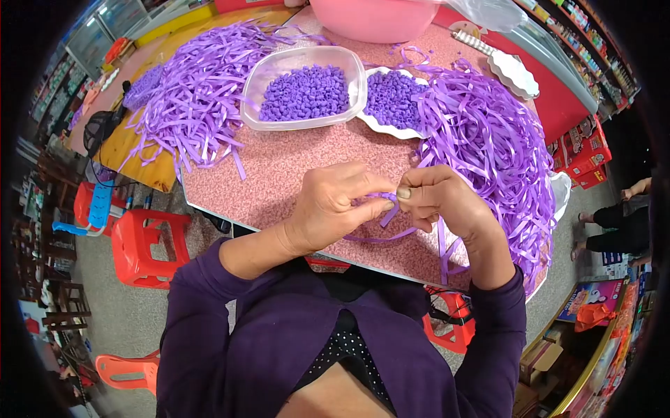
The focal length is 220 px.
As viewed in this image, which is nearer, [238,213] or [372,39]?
[238,213]

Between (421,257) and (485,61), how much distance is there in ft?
2.13

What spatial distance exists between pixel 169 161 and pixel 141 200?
3.692 feet

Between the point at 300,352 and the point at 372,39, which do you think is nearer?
the point at 300,352

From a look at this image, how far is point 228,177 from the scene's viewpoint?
0.34m

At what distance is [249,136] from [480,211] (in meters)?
0.39

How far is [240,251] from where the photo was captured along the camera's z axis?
248 mm

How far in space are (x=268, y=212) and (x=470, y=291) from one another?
350 millimetres

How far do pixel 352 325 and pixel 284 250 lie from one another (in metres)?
0.12

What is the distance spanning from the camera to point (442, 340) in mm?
711

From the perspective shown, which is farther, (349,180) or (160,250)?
(160,250)

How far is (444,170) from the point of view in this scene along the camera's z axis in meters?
0.23

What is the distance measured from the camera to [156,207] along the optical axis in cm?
97.5

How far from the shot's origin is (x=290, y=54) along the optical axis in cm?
39.0

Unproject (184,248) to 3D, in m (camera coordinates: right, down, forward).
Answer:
(-0.772, 0.156, 0.867)

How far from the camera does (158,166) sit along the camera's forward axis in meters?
0.34

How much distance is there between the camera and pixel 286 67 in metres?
0.39

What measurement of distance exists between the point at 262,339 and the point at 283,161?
0.27 meters

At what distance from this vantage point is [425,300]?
522 mm

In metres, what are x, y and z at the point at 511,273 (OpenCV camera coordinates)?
(0.240, 0.078, 0.218)

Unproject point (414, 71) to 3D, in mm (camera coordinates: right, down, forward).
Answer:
(178, -341, 393)

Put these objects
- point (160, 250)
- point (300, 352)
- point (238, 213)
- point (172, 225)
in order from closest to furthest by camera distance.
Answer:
point (300, 352), point (238, 213), point (172, 225), point (160, 250)

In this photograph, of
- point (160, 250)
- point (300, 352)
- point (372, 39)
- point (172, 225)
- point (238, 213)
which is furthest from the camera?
point (160, 250)
